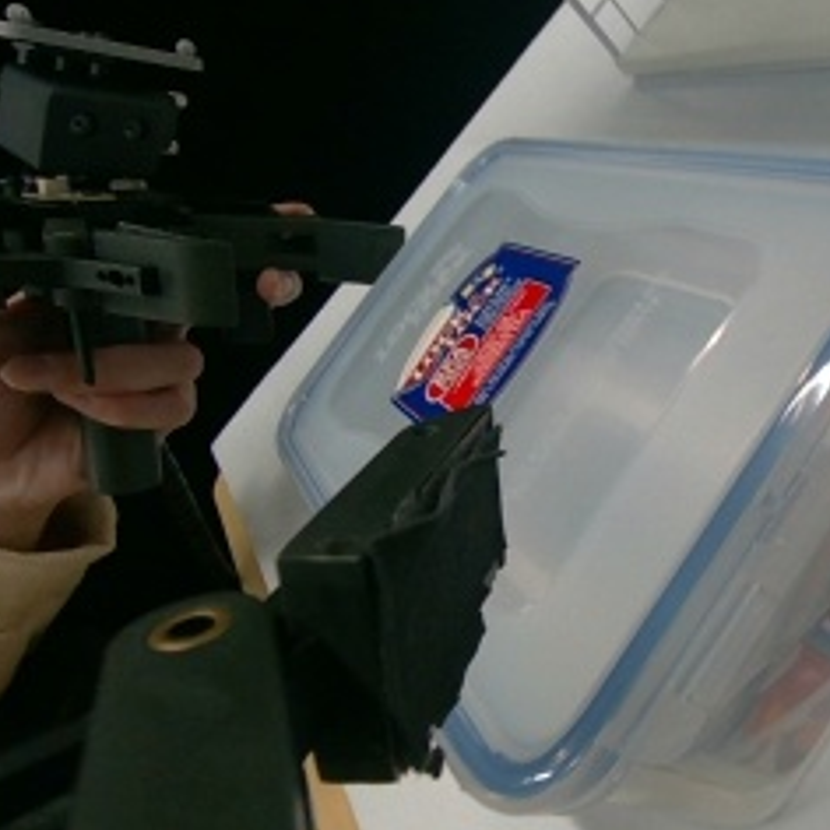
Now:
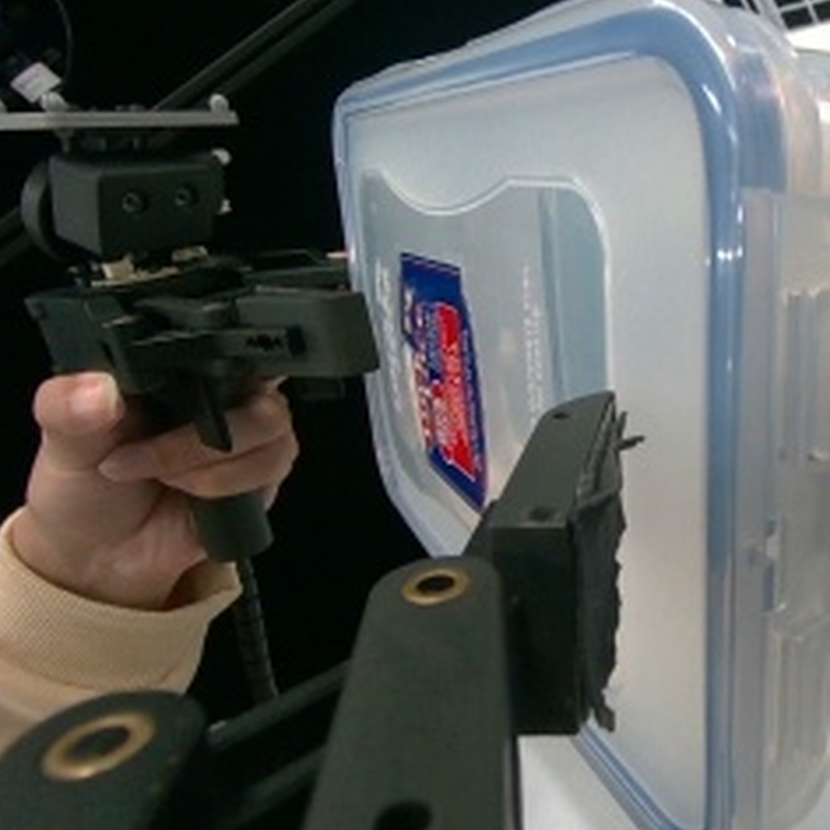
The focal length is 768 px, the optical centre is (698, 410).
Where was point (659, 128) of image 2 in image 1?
moved
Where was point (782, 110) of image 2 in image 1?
moved
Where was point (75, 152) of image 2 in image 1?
moved
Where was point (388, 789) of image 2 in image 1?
on the gripper
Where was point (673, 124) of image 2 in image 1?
moved
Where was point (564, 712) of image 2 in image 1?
on the gripper
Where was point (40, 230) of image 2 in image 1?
moved
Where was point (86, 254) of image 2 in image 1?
moved
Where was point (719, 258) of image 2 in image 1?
moved
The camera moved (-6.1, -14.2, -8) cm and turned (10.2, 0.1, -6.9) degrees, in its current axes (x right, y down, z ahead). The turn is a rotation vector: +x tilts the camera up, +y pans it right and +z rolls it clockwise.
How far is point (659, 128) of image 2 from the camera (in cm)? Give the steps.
Same point in image 1: it moved, so can't triangulate
Estimated depth ≈ 9.3 cm
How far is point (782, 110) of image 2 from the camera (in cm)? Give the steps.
Same point in image 1: it moved, so can't triangulate
Estimated depth ≈ 8.0 cm
